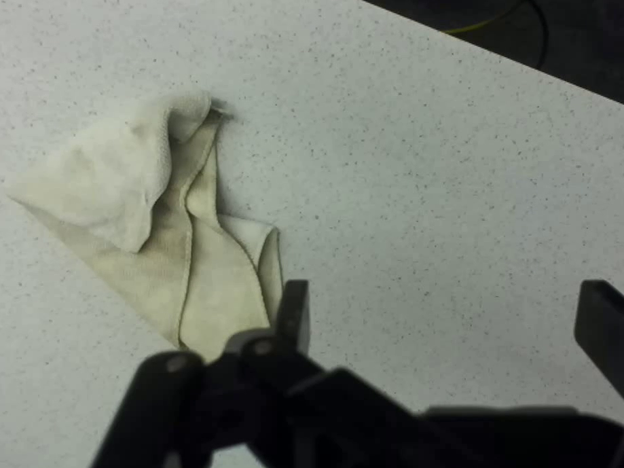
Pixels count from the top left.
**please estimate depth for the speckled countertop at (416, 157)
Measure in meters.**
0.340

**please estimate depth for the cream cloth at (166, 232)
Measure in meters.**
0.352

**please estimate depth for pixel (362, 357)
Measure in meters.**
0.389

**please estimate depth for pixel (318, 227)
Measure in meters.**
0.361

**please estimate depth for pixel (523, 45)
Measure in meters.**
1.125

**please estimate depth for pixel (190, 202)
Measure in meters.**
0.338

